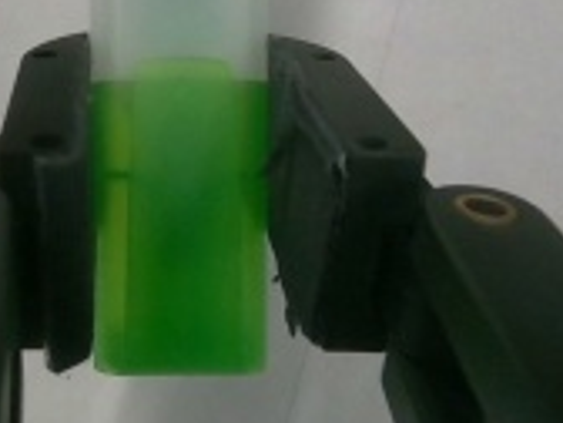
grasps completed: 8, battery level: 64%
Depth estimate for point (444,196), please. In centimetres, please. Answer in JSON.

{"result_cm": 8.6}

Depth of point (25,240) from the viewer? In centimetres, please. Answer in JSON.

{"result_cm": 7.6}

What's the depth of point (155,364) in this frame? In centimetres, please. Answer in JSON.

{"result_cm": 9.0}

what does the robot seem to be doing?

gripping or picking up an object

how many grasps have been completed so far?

8 grasps have been completed.

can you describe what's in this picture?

a dark two-fingered gripper has its jaws on either side of an upright object that's see-through bright green at the bottom and pale and cloudy at the top. the background is a plain whitish surface. the image is a bit blurry, and a round hole with a brassy rim shows on the gripper's right arm.

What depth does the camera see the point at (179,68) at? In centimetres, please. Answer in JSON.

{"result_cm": 8.7}

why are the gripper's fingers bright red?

they aren't red, they're dark grey or black

